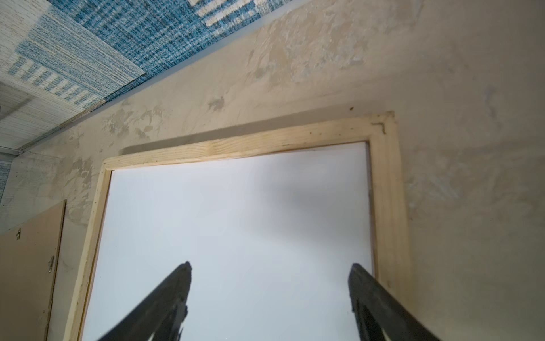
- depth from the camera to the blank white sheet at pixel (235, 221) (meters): 0.168
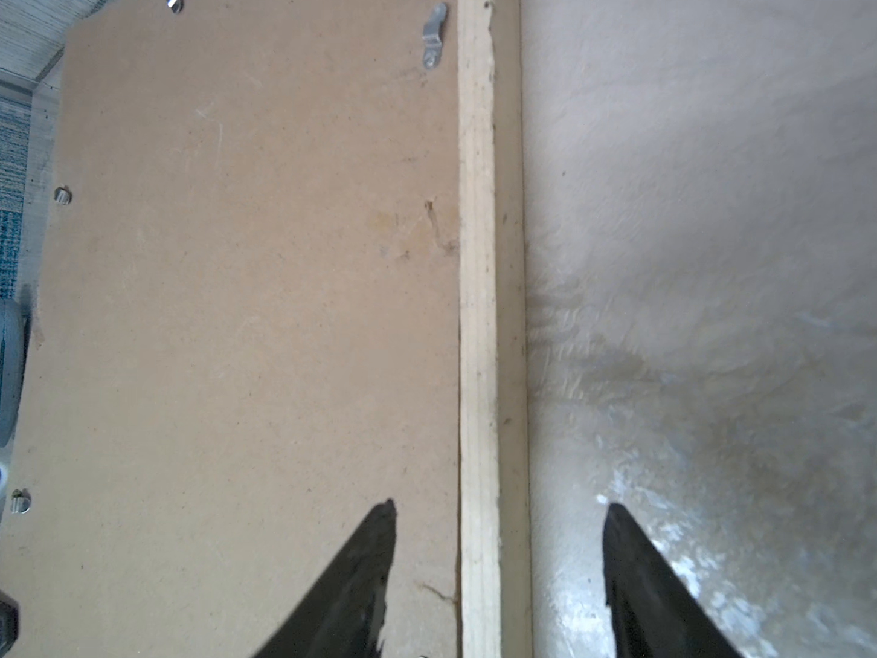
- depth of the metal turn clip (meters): 0.161
